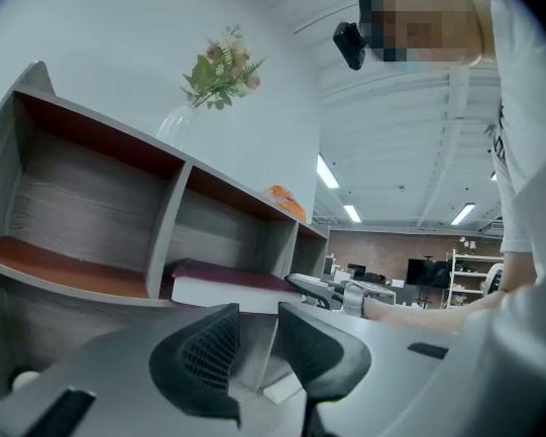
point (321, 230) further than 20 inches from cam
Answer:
yes
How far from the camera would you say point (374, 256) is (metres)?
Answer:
Its depth is about 4.188 metres.
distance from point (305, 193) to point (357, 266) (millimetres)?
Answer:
It's about 4559 millimetres.
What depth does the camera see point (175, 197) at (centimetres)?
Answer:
Around 19.4 centimetres.
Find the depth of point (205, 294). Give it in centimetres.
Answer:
That's 19.0 centimetres.
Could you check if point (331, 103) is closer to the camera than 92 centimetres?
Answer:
no
